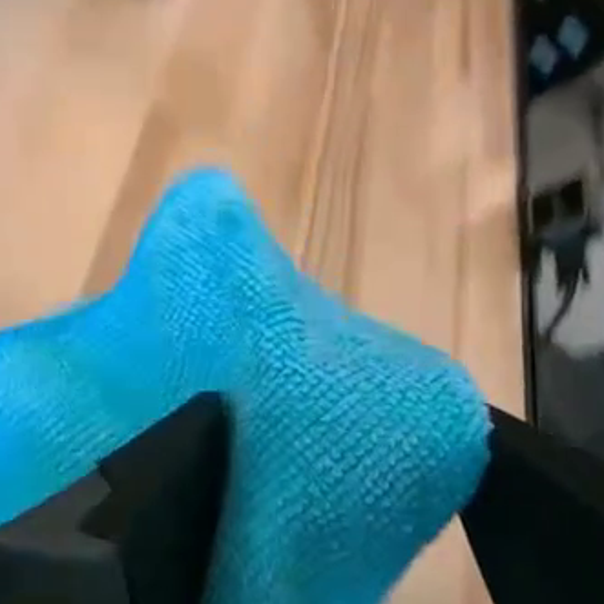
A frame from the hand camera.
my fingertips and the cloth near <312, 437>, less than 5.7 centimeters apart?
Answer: yep
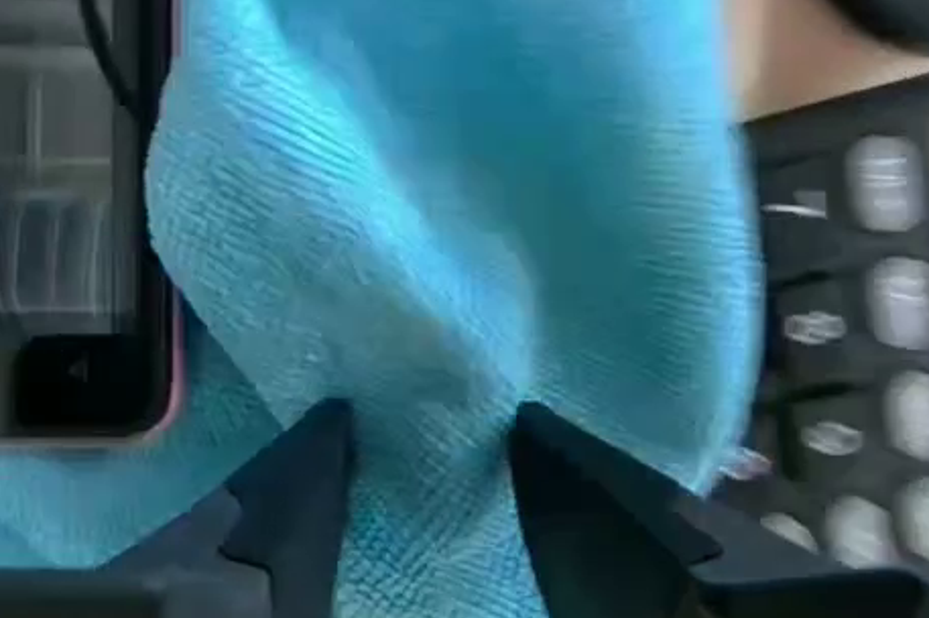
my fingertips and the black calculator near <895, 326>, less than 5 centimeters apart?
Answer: nope
